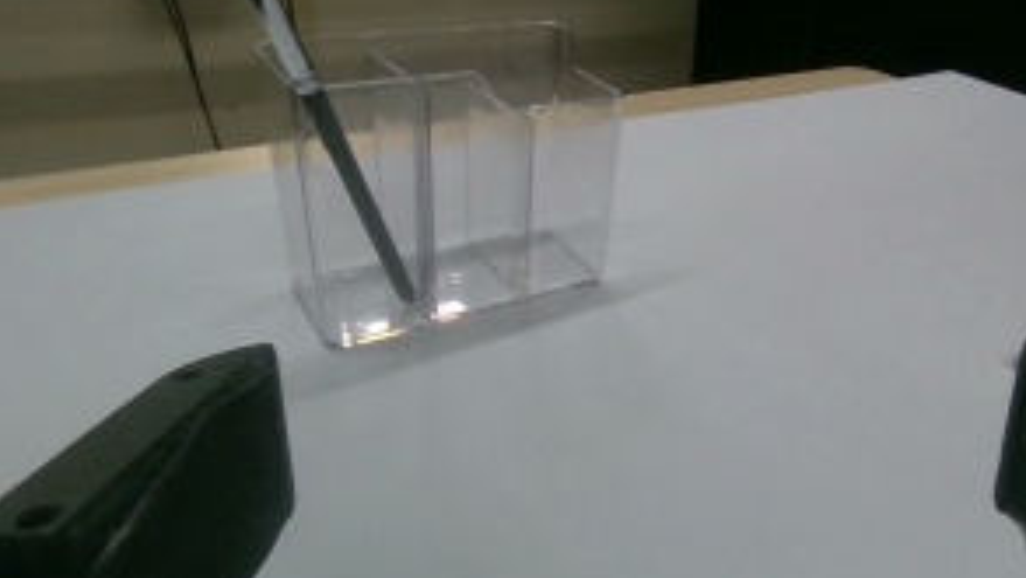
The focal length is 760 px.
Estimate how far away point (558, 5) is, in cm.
172.0
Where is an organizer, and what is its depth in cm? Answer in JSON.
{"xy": [477, 117], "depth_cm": 26.7}
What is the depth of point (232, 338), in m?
0.293
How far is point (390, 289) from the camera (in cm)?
28.6
